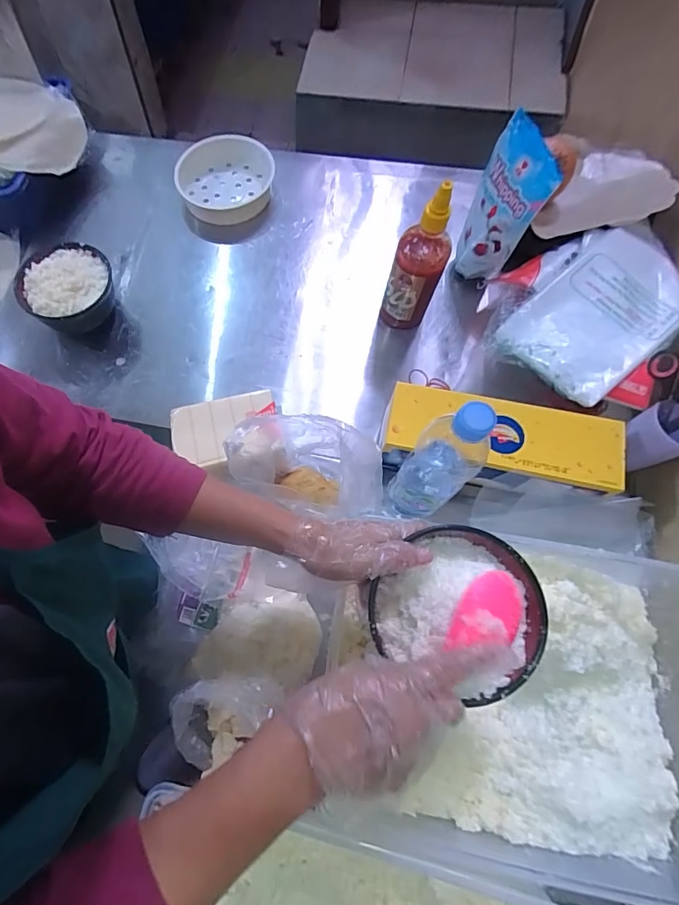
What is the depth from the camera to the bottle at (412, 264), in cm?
61.1
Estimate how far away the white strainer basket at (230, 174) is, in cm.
79.0
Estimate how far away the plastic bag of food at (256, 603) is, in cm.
50.0
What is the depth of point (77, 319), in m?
0.66
